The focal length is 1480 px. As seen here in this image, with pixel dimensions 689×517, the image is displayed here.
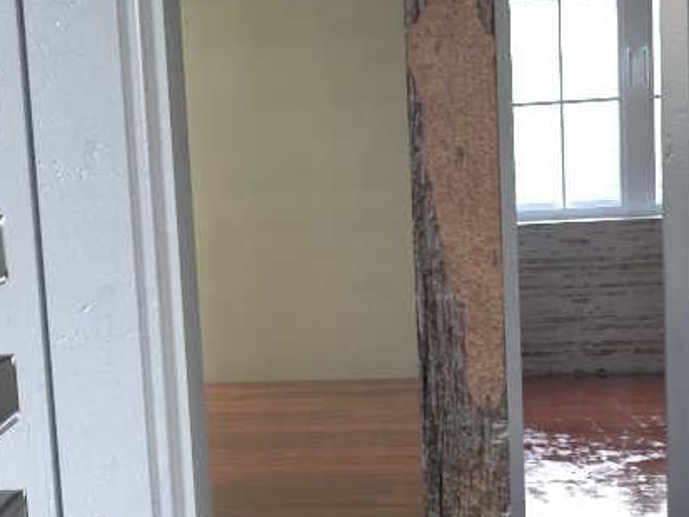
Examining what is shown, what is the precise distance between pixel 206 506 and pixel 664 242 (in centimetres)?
265

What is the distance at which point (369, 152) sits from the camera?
782cm

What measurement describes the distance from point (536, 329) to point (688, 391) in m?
3.81

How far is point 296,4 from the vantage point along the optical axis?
7747 mm

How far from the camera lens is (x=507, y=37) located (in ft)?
13.1

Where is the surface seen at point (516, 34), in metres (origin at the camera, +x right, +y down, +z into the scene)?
(0.87, -1.16, 7.84)

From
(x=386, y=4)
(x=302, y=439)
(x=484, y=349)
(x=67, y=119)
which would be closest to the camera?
(x=484, y=349)

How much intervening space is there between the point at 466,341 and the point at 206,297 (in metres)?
6.87

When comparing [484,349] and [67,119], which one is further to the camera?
[67,119]

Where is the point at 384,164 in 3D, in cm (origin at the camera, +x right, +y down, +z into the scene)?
(20, -49, 783)

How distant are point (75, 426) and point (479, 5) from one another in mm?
620

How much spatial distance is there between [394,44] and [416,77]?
6.67 metres

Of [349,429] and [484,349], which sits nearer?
[484,349]

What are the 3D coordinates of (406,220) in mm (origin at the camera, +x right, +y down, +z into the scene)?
(316, -195, 7858)

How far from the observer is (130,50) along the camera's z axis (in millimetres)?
1438

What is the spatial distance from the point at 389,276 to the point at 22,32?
6471 millimetres

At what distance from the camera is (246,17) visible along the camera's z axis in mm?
7772

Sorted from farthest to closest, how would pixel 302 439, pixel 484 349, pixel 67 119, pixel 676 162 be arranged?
pixel 302 439 → pixel 676 162 → pixel 67 119 → pixel 484 349

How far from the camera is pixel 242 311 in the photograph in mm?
7984

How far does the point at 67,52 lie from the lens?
1.43 meters

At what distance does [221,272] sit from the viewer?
796cm

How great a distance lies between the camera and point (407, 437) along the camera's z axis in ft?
22.0

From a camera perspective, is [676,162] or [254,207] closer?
[676,162]
